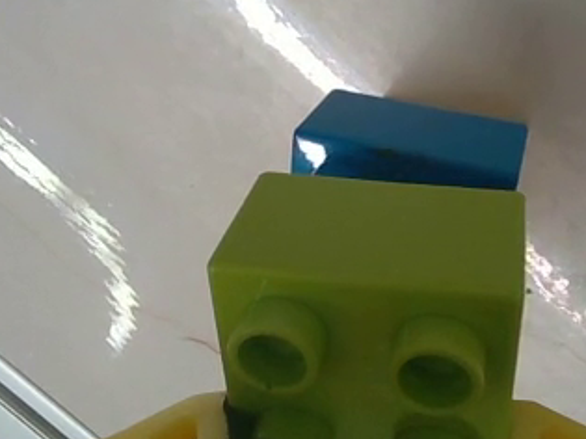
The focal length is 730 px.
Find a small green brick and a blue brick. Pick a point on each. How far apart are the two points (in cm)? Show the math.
Small green brick: pixel (369, 298), depth ≈ 7.2 cm
Blue brick: pixel (365, 138), depth ≈ 11.1 cm
Offset in the image plane ≈ 1.8 cm
Depth offset = 11.1 - 7.2 = 3.9 cm
Total distance = √(offset in the image plane² + depth offset²) = √(1.8² + 3.9²) = 4.3 cm
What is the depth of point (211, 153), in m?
0.178
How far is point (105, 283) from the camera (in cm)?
20.8
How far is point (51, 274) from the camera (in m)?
0.213
